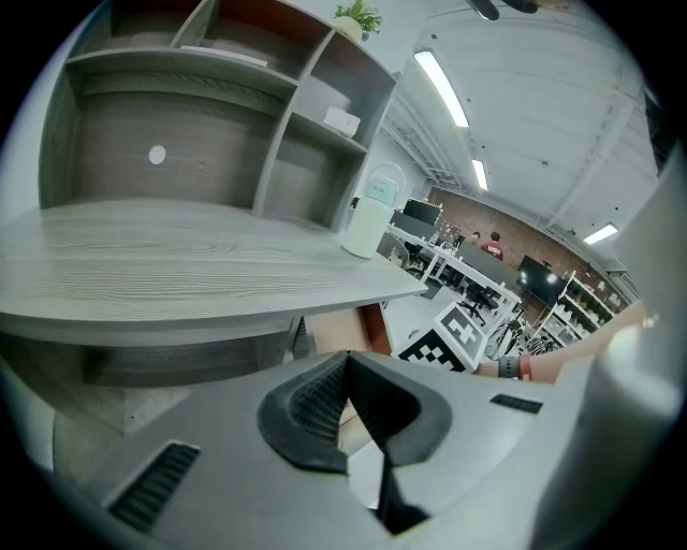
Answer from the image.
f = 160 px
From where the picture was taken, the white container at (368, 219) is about 32.8 cm away.
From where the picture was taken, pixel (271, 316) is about 12.8 cm away.
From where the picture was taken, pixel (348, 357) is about 9.9 cm away.
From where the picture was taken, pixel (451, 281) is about 349.1 cm away.
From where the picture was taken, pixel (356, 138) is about 43.4 cm away.
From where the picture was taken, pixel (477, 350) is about 12.3 cm away.
